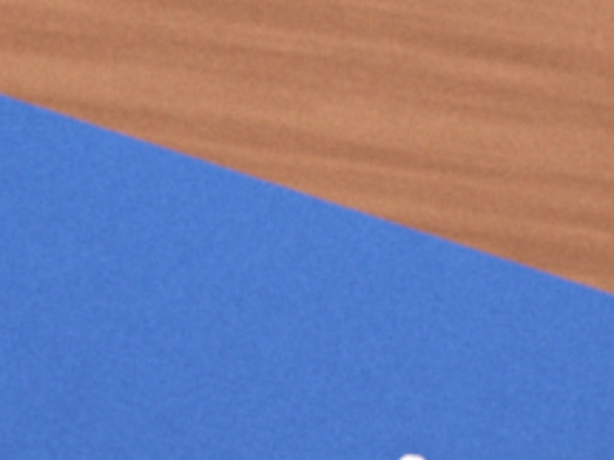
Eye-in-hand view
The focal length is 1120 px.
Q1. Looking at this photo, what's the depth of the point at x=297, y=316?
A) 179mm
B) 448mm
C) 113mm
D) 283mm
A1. D

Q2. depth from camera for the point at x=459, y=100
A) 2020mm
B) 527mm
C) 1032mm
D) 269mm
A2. D

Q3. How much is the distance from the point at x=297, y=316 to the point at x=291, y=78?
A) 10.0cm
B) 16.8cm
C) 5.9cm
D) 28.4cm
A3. C

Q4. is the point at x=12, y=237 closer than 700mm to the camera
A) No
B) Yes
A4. B

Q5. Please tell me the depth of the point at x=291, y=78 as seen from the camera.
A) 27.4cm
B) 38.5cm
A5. A

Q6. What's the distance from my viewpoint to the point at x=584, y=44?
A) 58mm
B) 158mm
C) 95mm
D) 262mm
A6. D

